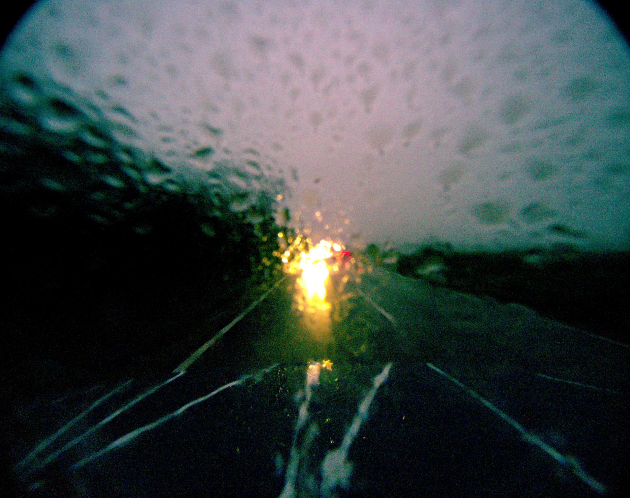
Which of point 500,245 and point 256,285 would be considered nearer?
point 500,245

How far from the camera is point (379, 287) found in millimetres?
9594

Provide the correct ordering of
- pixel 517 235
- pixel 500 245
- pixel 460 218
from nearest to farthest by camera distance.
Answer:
1. pixel 517 235
2. pixel 500 245
3. pixel 460 218

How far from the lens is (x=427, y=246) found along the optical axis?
17.5m

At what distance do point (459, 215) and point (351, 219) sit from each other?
110 cm

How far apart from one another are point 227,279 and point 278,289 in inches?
240

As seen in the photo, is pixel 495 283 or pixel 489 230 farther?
pixel 495 283

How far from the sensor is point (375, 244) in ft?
8.16

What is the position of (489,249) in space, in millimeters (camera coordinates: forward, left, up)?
(2050, -1609, 19)

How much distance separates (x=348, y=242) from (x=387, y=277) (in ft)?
38.3

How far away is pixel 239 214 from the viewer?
736 inches

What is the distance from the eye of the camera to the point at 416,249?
1919 centimetres

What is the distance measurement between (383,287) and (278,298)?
457 centimetres

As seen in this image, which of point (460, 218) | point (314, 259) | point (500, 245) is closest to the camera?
point (500, 245)

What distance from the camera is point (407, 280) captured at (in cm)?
1209

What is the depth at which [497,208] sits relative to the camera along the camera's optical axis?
2112mm

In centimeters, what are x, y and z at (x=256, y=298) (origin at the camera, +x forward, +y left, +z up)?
(823, 221, -174)

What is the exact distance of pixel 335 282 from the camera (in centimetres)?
1096

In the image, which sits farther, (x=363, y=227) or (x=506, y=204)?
(x=363, y=227)

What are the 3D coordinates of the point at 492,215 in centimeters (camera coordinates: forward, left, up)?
(197, -157, 32)

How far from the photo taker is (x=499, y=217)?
2212 mm

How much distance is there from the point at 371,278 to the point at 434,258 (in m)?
8.55

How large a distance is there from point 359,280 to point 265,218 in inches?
779
